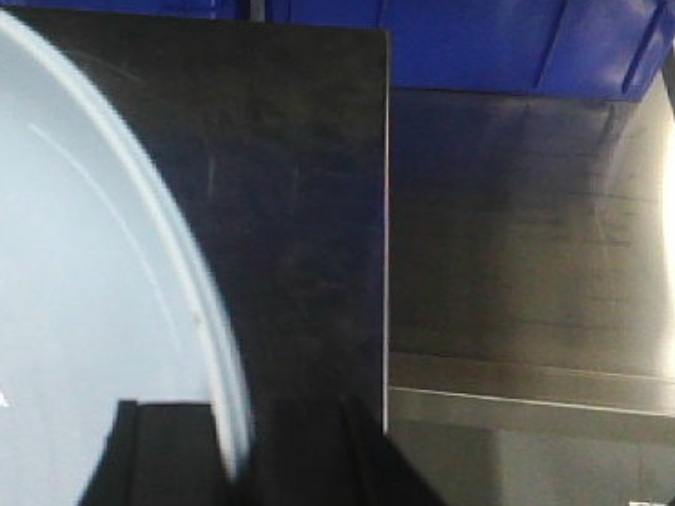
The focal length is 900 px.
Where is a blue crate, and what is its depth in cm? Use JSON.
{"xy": [499, 31], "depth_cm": 102.8}
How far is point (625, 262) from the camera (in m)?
0.93
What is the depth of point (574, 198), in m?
0.99
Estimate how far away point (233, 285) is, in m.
0.39
